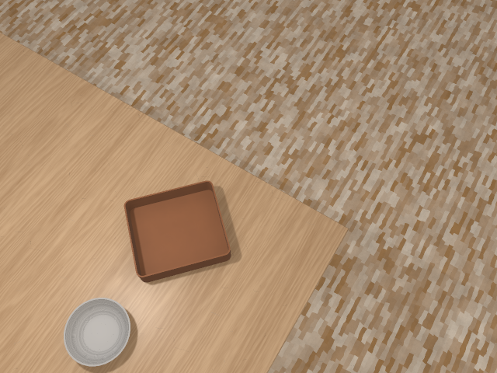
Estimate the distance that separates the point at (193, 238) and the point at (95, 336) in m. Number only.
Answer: 0.263
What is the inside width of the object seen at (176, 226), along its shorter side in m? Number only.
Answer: 0.161
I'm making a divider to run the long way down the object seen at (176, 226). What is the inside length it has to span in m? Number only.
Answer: 0.181
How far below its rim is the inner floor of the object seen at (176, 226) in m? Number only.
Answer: 0.041
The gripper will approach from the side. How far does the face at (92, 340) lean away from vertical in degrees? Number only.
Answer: 90
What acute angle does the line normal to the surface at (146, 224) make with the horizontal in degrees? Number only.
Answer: 90
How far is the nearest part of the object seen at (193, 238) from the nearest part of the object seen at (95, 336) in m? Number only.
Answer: 0.060
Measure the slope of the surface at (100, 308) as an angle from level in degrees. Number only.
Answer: 42
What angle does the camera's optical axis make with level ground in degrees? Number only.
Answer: 65
